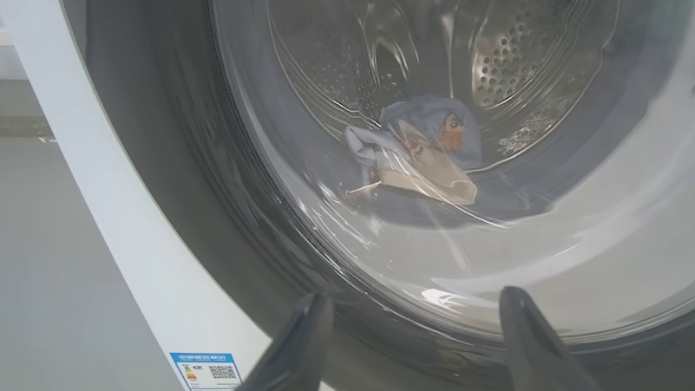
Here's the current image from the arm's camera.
**Determine whether point (221, 195) or the blue label sticker near (206, 374) is closer to the camera.**
point (221, 195)

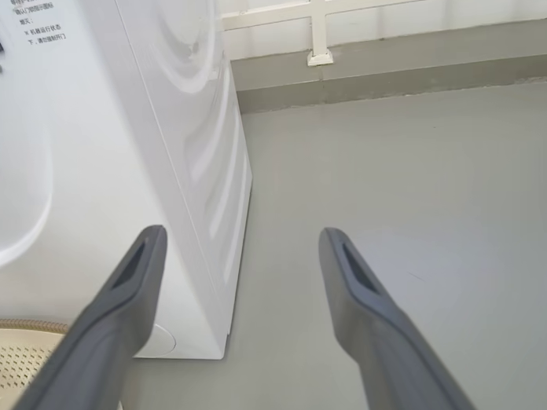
**Determine whether point (266, 240) or point (200, 283) is closer to the camera.**
point (200, 283)

